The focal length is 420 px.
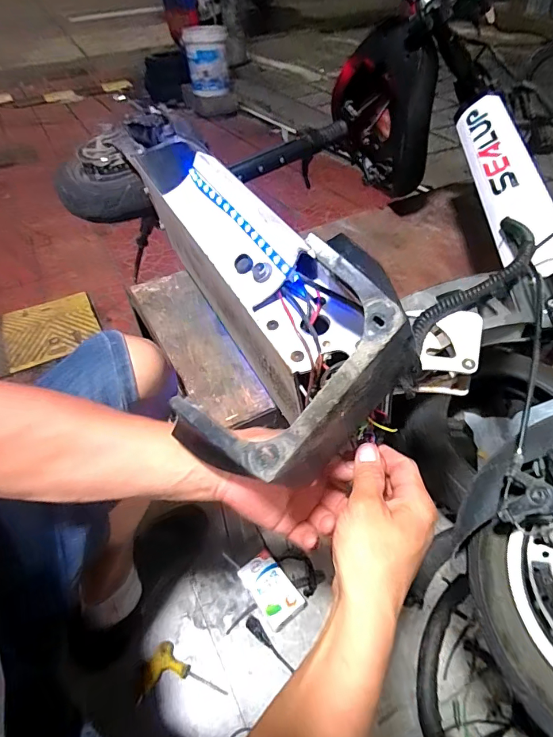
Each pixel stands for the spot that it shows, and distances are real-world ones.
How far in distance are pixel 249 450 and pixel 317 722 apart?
0.556 feet

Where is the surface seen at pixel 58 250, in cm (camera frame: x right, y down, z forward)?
(-85.2, -45.9, 164.2)

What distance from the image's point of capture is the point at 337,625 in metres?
0.291

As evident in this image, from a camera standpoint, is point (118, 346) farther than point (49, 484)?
Yes

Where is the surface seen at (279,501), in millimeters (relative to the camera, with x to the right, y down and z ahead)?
(2, 127, 403)

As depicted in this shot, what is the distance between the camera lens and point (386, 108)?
2.420 feet

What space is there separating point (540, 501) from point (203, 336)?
466 mm

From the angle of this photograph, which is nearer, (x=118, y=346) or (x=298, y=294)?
(x=298, y=294)

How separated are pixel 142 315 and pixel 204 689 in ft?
1.908

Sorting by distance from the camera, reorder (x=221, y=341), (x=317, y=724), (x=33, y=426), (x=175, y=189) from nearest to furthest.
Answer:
(x=317, y=724) → (x=33, y=426) → (x=175, y=189) → (x=221, y=341)

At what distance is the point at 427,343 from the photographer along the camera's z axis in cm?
40.2

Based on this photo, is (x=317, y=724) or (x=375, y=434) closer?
(x=317, y=724)

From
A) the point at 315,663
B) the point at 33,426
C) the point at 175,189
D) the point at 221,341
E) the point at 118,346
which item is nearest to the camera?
the point at 315,663

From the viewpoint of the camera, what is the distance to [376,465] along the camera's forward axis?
0.360m

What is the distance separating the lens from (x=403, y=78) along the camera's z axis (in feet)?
2.216

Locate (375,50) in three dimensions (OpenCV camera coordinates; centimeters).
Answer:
(16.3, -52.3, 69.2)

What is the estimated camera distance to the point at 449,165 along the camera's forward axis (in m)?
1.976

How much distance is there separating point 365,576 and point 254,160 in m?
0.638

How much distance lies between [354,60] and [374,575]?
80.6cm

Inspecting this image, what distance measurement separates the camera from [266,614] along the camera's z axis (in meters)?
0.683

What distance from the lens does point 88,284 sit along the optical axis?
4.566ft

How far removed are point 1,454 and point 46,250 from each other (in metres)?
1.571

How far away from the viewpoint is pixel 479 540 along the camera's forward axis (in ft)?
1.172
